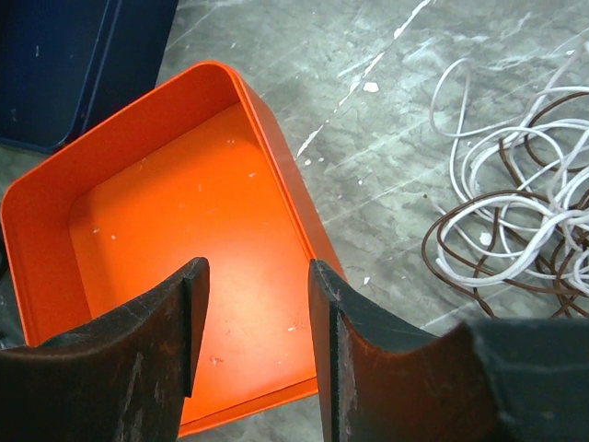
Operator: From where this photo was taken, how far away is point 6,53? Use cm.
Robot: About 34.9 cm.
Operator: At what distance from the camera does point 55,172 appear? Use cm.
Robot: 25.8 cm or so.
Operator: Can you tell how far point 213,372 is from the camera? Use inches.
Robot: That's 10.0 in.
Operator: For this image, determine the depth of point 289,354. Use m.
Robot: Looks like 0.242 m.
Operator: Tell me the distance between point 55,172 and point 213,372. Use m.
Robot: Roughly 0.168 m.
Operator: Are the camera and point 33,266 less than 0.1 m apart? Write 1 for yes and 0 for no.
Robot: 0
